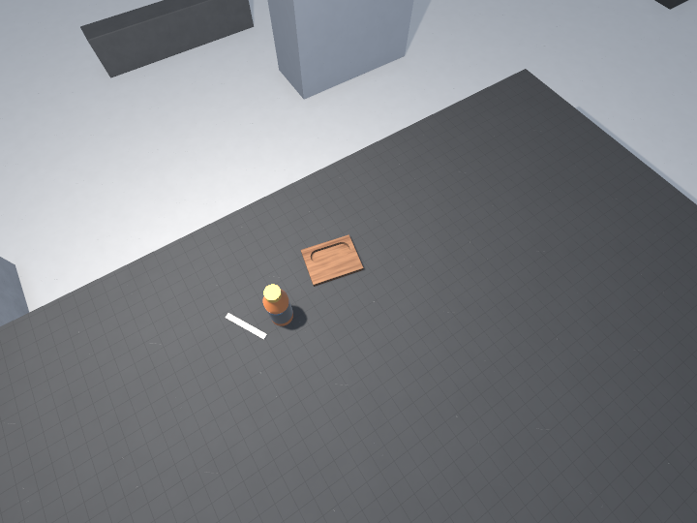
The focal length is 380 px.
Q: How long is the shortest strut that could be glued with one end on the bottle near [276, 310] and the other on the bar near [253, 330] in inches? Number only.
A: 1
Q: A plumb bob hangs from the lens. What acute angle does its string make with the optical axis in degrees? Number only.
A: 26
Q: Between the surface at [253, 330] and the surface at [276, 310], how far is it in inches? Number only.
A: 4
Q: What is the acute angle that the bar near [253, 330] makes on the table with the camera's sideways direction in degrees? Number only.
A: 28
